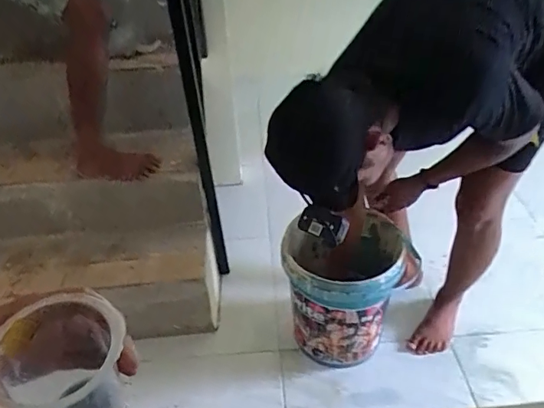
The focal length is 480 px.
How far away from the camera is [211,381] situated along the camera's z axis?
1.369m

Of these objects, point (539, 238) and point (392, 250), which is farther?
point (539, 238)

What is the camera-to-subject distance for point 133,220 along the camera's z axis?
4.748 ft

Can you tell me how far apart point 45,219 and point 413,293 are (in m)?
1.249

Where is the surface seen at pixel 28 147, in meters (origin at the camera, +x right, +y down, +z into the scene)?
(-0.703, -0.163, 1.399)

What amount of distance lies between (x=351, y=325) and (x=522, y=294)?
2.573 feet

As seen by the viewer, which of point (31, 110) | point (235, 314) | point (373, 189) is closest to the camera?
point (373, 189)

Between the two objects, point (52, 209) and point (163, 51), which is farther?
point (52, 209)

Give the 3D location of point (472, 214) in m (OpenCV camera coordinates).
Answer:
(0.494, 0.026, 1.194)

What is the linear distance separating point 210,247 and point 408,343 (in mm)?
646

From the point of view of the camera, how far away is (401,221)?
125.3 cm

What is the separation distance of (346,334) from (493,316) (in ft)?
2.446

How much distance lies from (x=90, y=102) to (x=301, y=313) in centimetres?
80.6

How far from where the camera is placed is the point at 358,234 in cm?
131.7

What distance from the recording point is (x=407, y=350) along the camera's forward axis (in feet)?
4.623

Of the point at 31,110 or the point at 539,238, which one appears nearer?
the point at 31,110

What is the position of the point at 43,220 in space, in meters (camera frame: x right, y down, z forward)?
(-0.682, 0.049, 1.443)

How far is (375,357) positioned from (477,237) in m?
0.489

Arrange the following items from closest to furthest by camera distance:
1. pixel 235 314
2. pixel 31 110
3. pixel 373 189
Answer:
pixel 373 189 < pixel 31 110 < pixel 235 314

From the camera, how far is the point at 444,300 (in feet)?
4.458

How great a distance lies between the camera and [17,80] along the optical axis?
137.0 cm

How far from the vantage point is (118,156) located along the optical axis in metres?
1.366

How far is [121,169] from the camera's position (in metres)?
1.379
